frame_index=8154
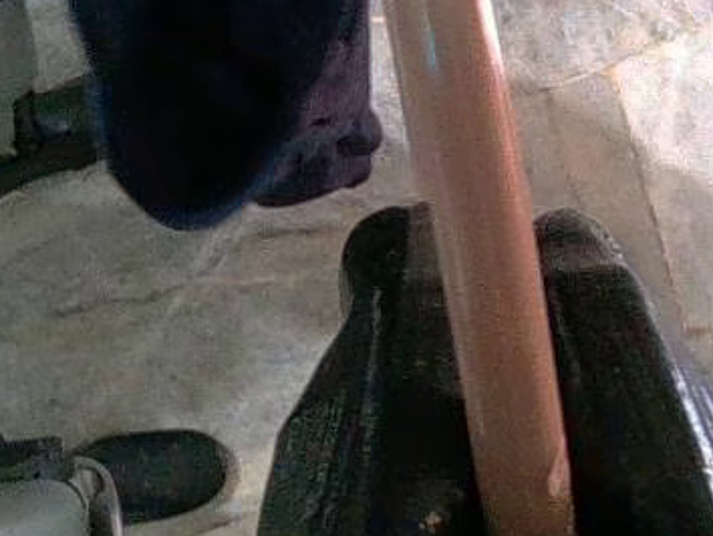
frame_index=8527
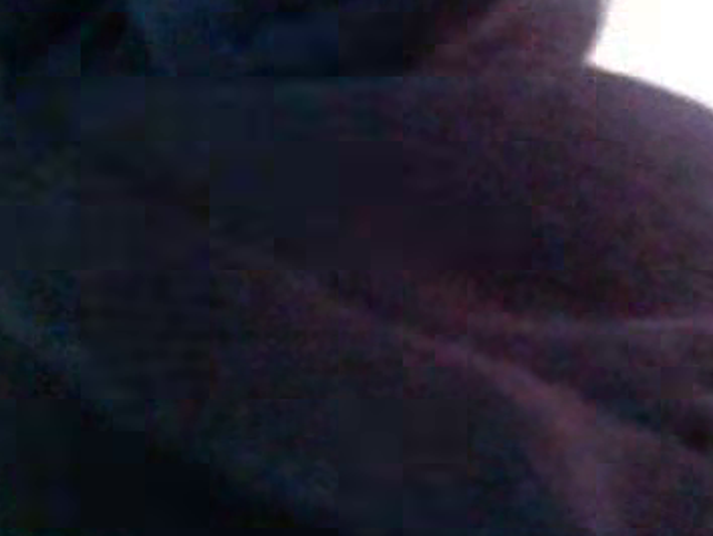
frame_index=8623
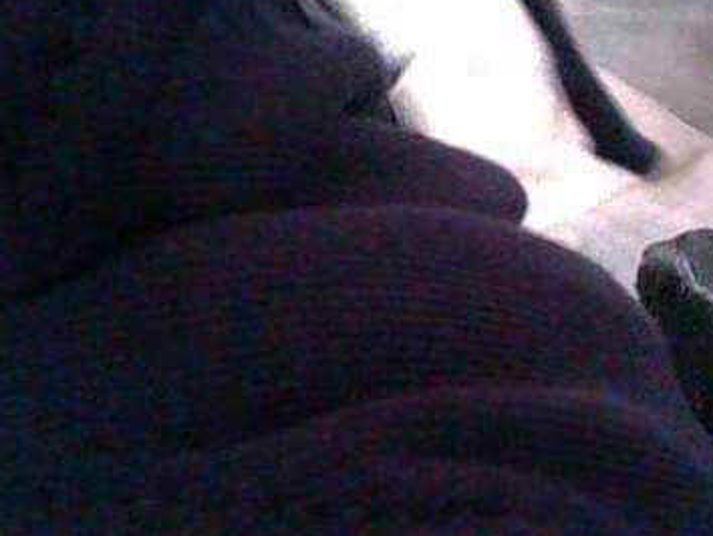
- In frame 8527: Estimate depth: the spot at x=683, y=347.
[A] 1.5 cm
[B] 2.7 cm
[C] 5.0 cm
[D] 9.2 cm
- [C] 5.0 cm
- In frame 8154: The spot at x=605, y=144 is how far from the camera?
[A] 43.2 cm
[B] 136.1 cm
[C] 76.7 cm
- [C] 76.7 cm
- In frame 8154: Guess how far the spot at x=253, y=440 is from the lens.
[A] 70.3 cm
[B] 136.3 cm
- [A] 70.3 cm
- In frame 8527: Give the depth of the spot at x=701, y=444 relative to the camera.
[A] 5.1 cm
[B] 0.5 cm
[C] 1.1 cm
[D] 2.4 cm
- [A] 5.1 cm
